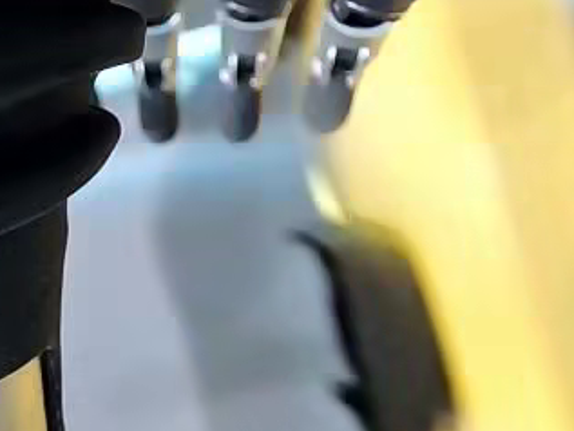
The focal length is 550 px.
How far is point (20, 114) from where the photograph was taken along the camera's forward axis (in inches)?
2.53

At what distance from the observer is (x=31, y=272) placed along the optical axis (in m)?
0.080

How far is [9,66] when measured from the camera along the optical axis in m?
0.053

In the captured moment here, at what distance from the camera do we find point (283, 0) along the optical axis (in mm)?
151

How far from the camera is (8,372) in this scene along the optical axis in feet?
0.277

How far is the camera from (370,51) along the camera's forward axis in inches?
6.33

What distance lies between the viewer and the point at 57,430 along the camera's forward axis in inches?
4.24

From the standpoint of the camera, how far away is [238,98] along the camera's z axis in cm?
18.4

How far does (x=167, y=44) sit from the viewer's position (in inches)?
5.94
